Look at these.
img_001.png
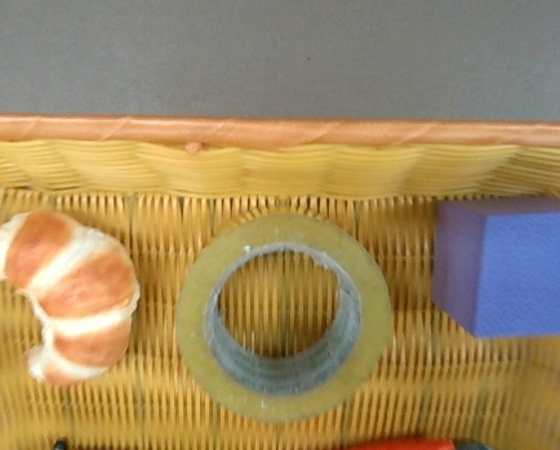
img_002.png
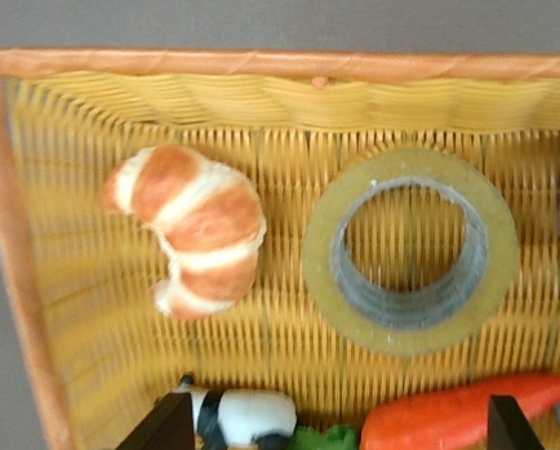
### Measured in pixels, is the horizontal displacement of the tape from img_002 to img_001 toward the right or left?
left

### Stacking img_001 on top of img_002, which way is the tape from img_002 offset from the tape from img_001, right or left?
right

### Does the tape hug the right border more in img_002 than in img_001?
yes

